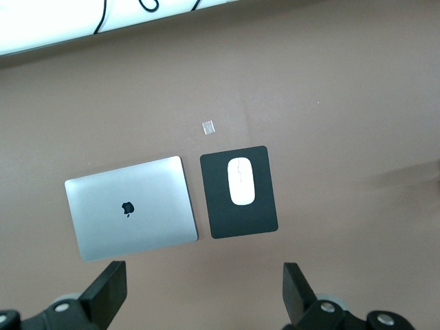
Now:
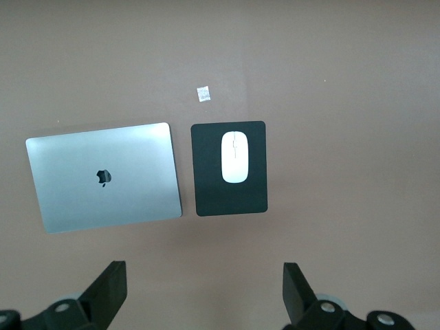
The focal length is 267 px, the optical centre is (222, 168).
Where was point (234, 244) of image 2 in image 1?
[249, 264]
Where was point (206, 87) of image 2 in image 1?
[210, 121]
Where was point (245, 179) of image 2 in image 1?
[253, 200]
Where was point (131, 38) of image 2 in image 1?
[144, 89]
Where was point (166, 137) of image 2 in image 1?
[179, 169]
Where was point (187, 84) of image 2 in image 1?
[193, 121]
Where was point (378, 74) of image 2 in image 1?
[370, 90]
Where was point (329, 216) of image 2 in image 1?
[341, 231]
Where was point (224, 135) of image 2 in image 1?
[229, 161]
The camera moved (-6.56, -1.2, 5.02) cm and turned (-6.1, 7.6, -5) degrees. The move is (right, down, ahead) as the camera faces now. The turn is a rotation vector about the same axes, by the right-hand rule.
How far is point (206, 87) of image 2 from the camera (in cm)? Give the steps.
Match in image 1: (210, 121)
Lens distortion: small
With the camera's turn undone = (210, 121) rotated by (6.1, -7.6, 5) degrees = (179, 88)
Shift in x = 179 - 206 = -27 px
Pixels from centre = 179 - 222 = -43 px
Depth = (focal length · move right - pixels from centre · move ahead) / shift = (267 · (-6.56) - (-43) · 5.02) / (-27) = (-1751.52 - (-215.86)) / (-27) = -1535.66 / (-27) = 56.9 cm
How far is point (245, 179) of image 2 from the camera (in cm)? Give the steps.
Match in image 1: (253, 200)
Lens distortion: small
With the camera's turn undone = (253, 200) rotated by (6.1, -7.6, 5) degrees = (216, 172)
Shift in x = 216 - 245 = -29 px
Pixels from centre = 216 - 222 = -6 px
Depth = (focal length · move right - pixels from centre · move ahead) / shift = (267 · (-6.56) - (-6) · 5.02) / (-29) = (-1751.52 - (-30.12)) / (-29) = -1721.4 / (-29) = 59.4 cm
